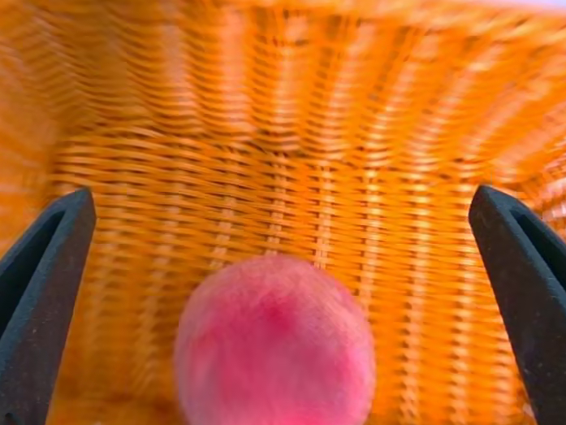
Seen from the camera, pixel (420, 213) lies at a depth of 10 in.
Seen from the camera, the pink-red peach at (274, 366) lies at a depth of 7 in.
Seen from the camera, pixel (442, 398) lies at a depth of 10 in.
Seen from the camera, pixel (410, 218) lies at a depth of 10 in.
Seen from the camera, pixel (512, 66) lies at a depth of 8 in.
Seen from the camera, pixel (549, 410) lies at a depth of 4 in.
